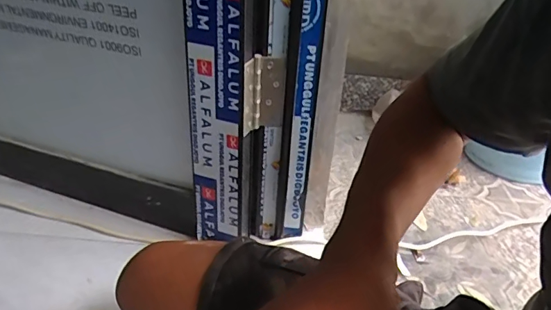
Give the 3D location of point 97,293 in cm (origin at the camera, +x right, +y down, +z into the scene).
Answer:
(-25.0, 19.5, 63.6)

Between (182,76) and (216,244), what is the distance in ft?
1.791

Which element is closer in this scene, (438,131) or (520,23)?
(520,23)

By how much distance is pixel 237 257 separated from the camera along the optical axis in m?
0.471

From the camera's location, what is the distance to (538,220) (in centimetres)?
105.5

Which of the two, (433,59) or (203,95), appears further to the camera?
(433,59)

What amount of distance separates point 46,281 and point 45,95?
13.37 inches

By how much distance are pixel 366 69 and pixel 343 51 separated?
0.754 meters

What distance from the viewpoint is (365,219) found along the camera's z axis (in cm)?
33.1

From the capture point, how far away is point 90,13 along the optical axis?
58.8cm

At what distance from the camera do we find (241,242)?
0.496 metres

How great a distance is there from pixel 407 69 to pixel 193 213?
36.78 inches

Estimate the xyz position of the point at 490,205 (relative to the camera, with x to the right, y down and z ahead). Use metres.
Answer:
(0.514, 0.120, 1.082)

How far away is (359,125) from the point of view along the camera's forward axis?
141.0 cm

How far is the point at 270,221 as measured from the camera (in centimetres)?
72.9

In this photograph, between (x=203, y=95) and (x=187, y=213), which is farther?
(x=187, y=213)

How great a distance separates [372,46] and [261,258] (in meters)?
0.985

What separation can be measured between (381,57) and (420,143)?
1.010 meters

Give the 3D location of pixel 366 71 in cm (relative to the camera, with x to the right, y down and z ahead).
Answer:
(26.9, -24.9, 134.6)

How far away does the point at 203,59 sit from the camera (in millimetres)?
558

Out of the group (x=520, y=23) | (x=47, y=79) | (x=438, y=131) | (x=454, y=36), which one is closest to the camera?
(x=520, y=23)

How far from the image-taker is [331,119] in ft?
2.207

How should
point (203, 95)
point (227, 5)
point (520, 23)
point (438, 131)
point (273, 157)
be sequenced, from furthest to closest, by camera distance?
point (273, 157) → point (203, 95) → point (227, 5) → point (438, 131) → point (520, 23)
